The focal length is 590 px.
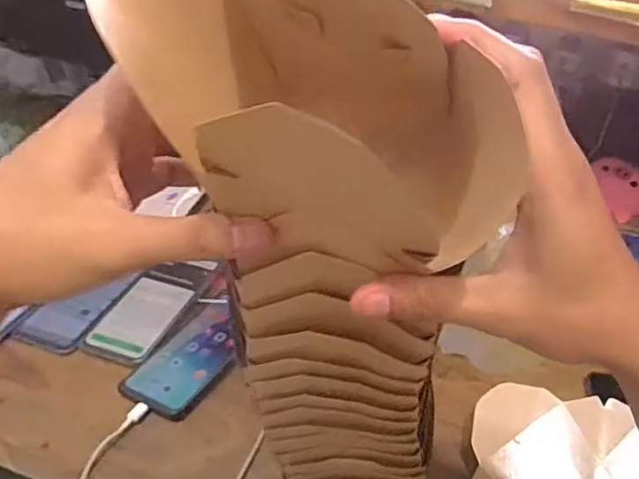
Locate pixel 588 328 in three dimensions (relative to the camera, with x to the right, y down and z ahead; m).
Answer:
(0.115, 0.038, 0.232)

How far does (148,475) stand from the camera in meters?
0.554

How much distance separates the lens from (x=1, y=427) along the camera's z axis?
614mm

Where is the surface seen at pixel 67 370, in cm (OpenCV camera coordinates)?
(-24.8, 14.0, 66.6)

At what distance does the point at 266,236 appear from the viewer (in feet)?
0.880

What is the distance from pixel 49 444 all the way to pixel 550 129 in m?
0.562

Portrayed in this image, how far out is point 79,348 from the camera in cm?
68.9

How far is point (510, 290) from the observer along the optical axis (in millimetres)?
233

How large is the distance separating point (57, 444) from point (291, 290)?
0.427m

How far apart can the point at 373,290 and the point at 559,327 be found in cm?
8.0

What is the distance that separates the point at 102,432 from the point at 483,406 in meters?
0.371

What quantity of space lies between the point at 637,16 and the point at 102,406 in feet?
1.980

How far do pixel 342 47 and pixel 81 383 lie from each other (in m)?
0.499

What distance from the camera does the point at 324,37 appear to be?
285 mm

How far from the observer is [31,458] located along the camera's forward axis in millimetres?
606

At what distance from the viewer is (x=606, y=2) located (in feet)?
1.501

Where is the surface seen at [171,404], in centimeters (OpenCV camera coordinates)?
(-14.0, 16.8, 61.8)

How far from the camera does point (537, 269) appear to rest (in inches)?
9.00
